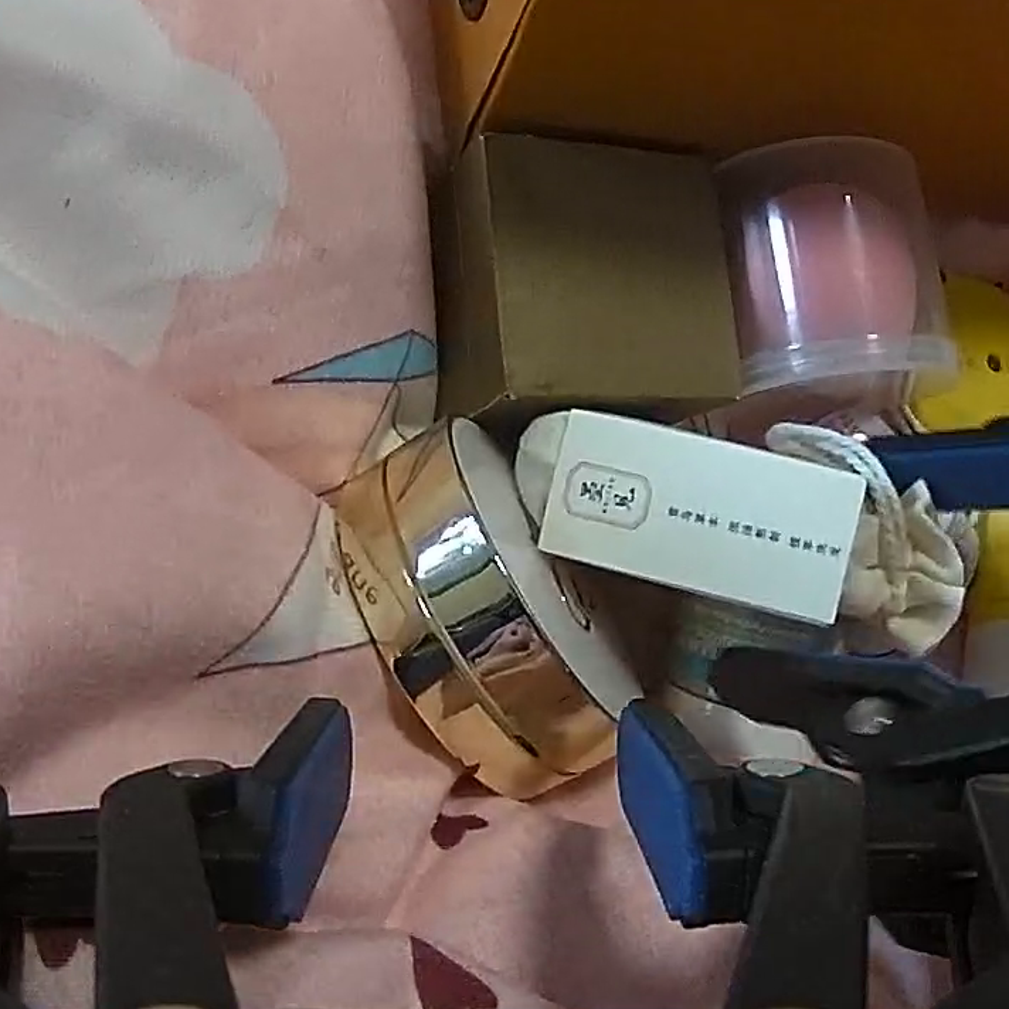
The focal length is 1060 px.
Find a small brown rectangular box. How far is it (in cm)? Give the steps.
Pixel: (585, 285)
Edge pixels: (439, 283), (726, 271)
Size in the image = √((726 − 439)² + (283 − 271)²) = 287 px
Actual size ≈ 6.5 cm
Depth = focal length × actual size / size in the image = 1060 × 6.5 / 287 = 24.0 cm
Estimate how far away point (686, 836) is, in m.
0.11
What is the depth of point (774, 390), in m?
0.23
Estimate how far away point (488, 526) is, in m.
0.18
